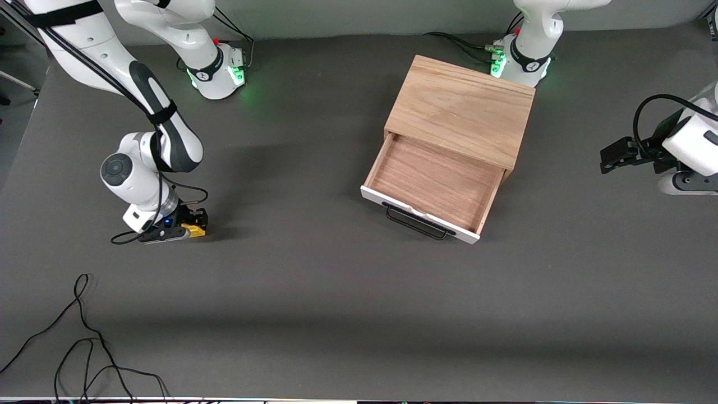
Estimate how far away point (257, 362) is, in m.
0.968
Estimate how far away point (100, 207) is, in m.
1.146
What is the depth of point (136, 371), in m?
0.971
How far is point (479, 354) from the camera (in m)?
0.953
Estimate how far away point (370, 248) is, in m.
1.065
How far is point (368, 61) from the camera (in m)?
1.284
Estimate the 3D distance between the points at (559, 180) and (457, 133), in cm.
40.8
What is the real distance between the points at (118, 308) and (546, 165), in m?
1.321
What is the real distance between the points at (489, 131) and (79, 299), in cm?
122.5
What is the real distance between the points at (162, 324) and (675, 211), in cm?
148.5
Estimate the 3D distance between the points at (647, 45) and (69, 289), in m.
2.014
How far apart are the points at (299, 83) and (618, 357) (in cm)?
122.8
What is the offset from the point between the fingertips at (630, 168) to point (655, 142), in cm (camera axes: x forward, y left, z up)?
-10.9, 4.4, 2.8
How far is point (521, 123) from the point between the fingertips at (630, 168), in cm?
34.0
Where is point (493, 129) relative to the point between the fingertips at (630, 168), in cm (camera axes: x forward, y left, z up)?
29.9, 13.0, 12.7
